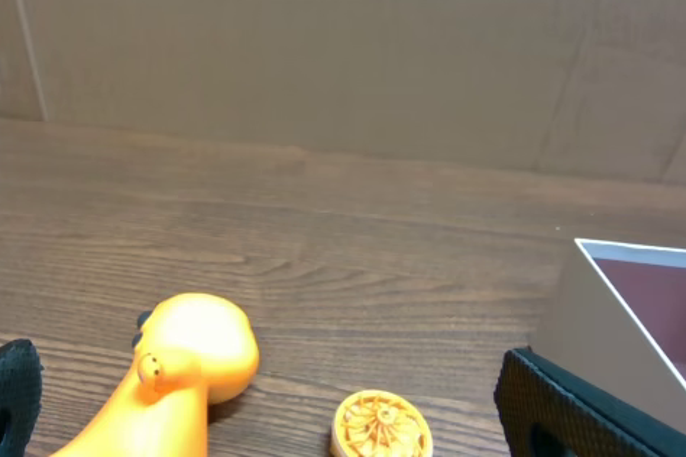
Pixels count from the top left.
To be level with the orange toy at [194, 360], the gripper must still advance 4.0 inches.
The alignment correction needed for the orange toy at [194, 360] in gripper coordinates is 1.5 inches to the left and 4.0 inches down.
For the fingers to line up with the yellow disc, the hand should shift 2.2 inches to the right.
